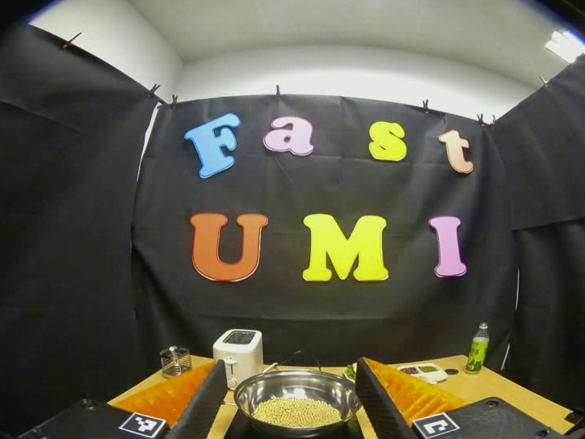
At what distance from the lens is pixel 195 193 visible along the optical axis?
1.022 meters

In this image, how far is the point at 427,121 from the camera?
1.151m

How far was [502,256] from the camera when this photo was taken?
2.982ft

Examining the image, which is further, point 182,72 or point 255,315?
point 182,72

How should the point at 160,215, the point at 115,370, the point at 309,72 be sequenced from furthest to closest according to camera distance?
the point at 309,72, the point at 160,215, the point at 115,370

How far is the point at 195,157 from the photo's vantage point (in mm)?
1068

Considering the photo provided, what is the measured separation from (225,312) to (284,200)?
0.546 meters

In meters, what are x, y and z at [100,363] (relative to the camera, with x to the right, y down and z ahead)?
(-0.709, 0.552, 0.595)

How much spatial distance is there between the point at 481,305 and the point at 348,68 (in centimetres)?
188.6

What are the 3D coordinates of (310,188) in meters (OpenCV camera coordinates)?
(0.074, -0.144, 1.049)

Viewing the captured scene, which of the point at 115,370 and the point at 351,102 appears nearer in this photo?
the point at 115,370

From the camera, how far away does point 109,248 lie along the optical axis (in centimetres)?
79.3

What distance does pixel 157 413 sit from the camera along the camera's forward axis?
0.066m

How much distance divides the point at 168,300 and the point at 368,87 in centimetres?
175.7

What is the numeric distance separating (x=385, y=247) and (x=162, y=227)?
0.902 metres

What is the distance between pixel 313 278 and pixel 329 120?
0.816 m

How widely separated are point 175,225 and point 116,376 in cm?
74.5

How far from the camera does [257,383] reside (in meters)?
0.460

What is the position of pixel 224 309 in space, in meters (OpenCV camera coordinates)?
(-0.260, 0.376, 0.892)

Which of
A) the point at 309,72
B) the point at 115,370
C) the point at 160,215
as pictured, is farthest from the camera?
the point at 309,72

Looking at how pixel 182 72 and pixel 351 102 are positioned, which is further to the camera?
pixel 182 72

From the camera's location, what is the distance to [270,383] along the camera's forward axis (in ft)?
1.546

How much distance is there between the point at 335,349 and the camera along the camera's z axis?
844 millimetres
